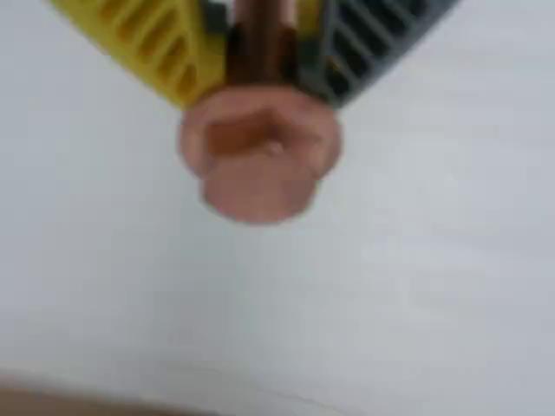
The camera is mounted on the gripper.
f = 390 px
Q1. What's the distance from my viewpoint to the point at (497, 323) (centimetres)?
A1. roughly 27.2 cm

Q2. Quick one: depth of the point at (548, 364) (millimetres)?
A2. roughly 260 mm

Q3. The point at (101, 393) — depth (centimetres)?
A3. roughly 25.3 cm

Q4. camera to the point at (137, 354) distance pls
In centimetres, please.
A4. roughly 26.4 cm

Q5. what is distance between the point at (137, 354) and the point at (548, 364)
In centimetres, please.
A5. roughly 27.5 cm

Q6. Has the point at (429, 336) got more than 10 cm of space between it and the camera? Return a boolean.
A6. true

